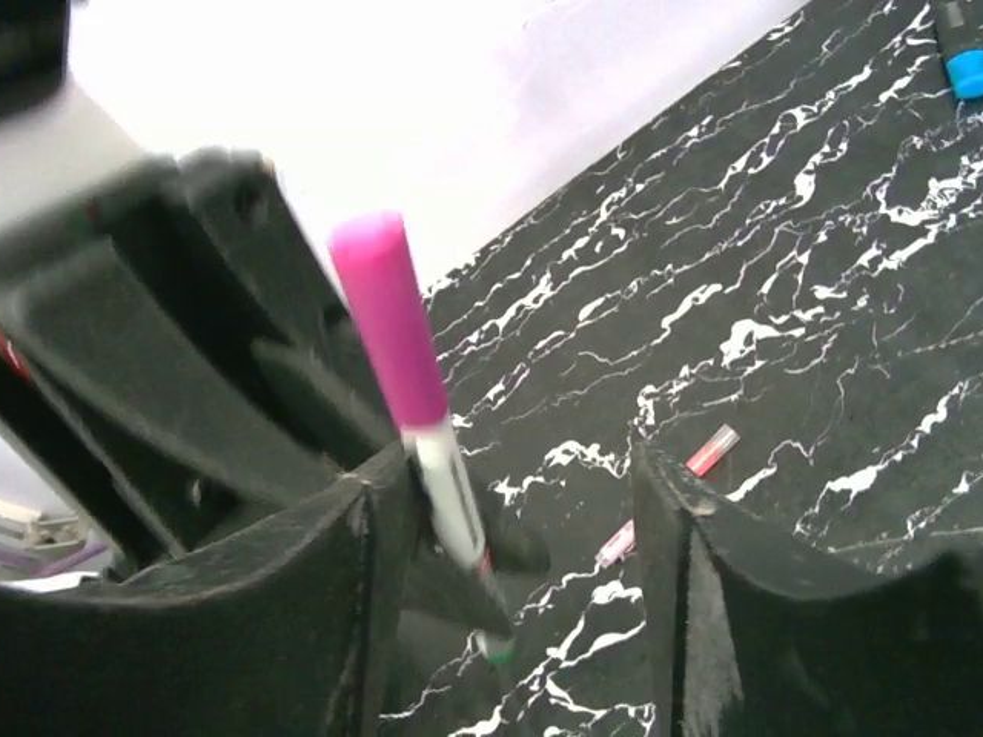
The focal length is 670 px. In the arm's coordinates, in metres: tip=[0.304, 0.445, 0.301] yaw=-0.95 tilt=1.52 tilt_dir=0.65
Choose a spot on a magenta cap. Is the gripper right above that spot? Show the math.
Magenta cap: at (369, 241)
Where the gripper would land: (523, 454)
Gap right in the image: about 0.010 m, after correcting for the viewing angle (in raw pixels, the point is left of the landing spot)
Gap up in the image: about 0.000 m
Image right, in the arm's axes = (cos(yaw), sin(yaw)) = (cos(-0.95), sin(-0.95)) = (0.582, -0.813)
Image up, in the arm's axes = (-sin(yaw), cos(yaw)) = (0.813, 0.582)
Move = gap right * image right + gap up * image up = 0.010 * (0.582, -0.813) + 0.000 * (0.813, 0.582) = (0.006, -0.008) m
New position = tip + move = (0.304, 0.445) + (0.006, -0.008) = (0.310, 0.437) m
Distance to move = sqrt(0.006^2 + (-0.008)^2) = 0.010 m
Lined up (within 0.02 m)? 0.010 < 0.02, so yes
